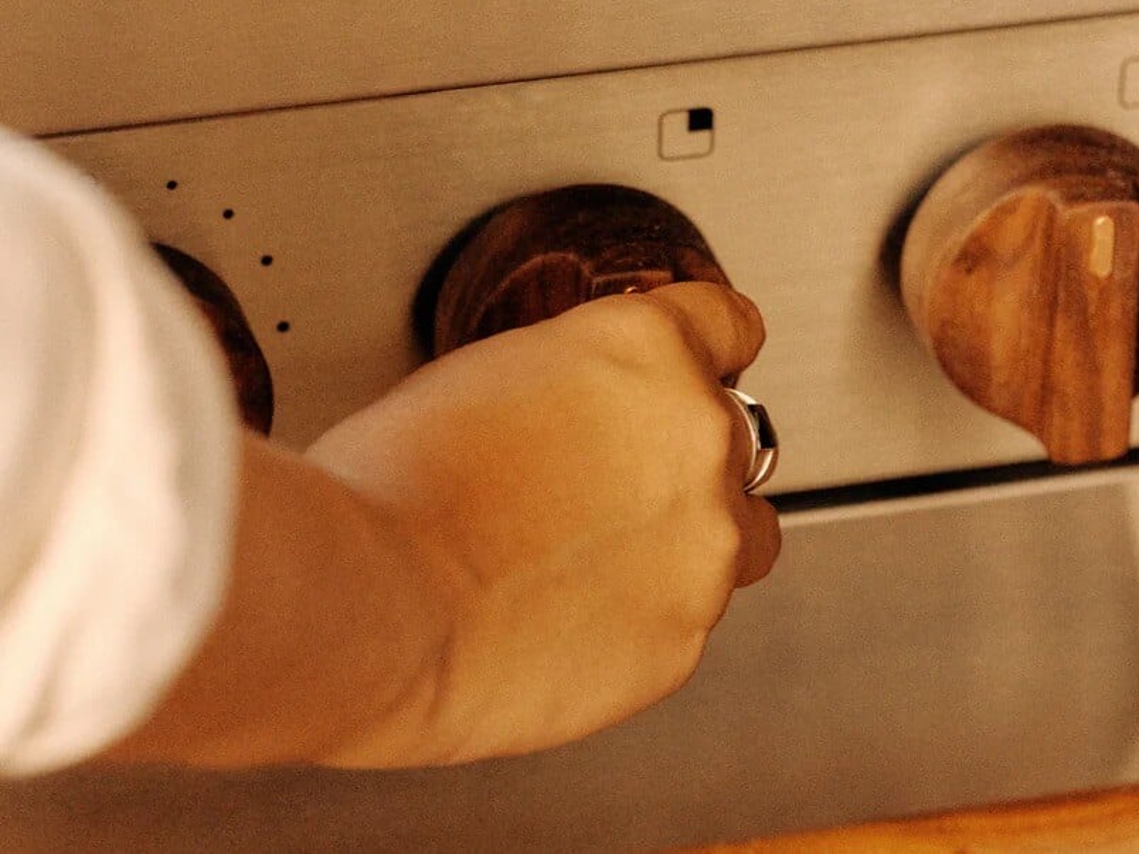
What's the straight distance from the wooden knob at (1056, 282) over to the silver ring at (757, 439), in centimetres? Round it. The 3D distance between the wooden knob at (1056, 282) and the silver ring at (757, 439) comes to 7 cm.
